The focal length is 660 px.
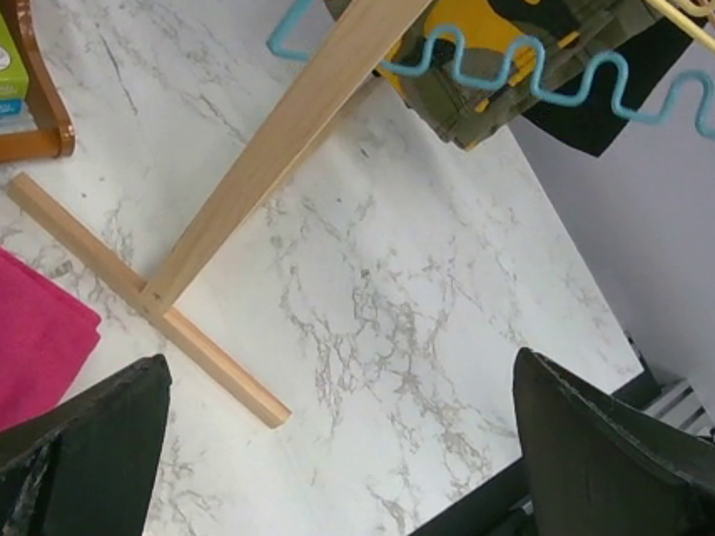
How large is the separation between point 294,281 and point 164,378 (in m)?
0.450

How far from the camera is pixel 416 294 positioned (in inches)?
26.47

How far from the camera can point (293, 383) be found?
1.803ft

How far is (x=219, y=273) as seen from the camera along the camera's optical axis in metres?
0.557

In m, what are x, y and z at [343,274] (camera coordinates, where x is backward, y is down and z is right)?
(-0.631, 0.007, -0.014)

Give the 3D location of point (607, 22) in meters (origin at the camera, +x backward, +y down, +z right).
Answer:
(-0.448, -0.166, 0.169)

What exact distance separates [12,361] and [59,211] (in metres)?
0.180

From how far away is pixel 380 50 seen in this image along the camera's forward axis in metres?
0.278

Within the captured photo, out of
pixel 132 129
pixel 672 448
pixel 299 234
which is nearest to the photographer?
pixel 672 448

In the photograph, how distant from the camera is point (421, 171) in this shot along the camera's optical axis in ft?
2.504

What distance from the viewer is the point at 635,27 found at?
44.9 centimetres

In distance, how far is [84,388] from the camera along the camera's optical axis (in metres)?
0.456

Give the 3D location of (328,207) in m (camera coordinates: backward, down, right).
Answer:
(-0.658, -0.060, -0.029)

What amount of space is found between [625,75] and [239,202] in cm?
34.4

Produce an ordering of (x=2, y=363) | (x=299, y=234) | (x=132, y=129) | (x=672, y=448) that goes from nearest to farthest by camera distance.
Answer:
(x=672, y=448), (x=2, y=363), (x=132, y=129), (x=299, y=234)

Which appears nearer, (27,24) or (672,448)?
(672,448)

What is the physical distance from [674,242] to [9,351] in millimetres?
775

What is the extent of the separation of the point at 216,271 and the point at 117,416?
45.0cm

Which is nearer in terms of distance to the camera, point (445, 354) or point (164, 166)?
point (164, 166)

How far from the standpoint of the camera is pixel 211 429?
49.3cm

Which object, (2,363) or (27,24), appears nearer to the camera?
(2,363)

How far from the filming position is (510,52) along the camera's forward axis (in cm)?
47.8

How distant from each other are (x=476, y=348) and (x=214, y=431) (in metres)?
0.305
